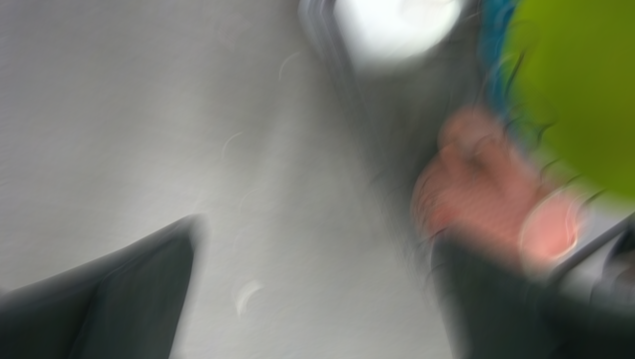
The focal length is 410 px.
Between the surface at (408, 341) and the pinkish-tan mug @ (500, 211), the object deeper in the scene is the surface at (408, 341).
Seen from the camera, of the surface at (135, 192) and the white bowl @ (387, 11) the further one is the surface at (135, 192).
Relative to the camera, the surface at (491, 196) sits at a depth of 278 millimetres.
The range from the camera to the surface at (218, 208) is 318 millimetres.
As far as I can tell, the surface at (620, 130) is 245 millimetres from the camera.
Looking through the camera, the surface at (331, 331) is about 380 millimetres away.
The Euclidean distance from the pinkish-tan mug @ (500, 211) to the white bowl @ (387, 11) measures 147 millimetres.
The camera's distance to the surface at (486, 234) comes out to 280 millimetres.
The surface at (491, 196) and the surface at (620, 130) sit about 84 millimetres from each other.
